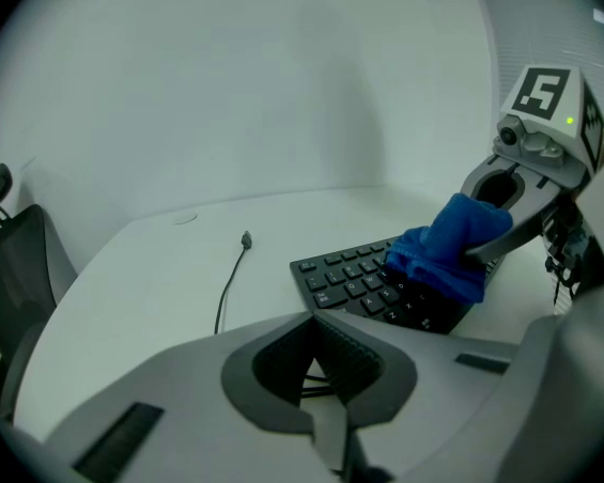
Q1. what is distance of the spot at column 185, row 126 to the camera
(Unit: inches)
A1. 11.2 inches

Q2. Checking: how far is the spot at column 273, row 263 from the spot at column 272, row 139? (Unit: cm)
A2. 34.2 centimeters

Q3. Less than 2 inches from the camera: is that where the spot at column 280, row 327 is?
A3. No

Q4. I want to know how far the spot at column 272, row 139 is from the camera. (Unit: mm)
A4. 373 millimeters

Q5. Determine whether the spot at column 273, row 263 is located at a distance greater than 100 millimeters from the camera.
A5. Yes

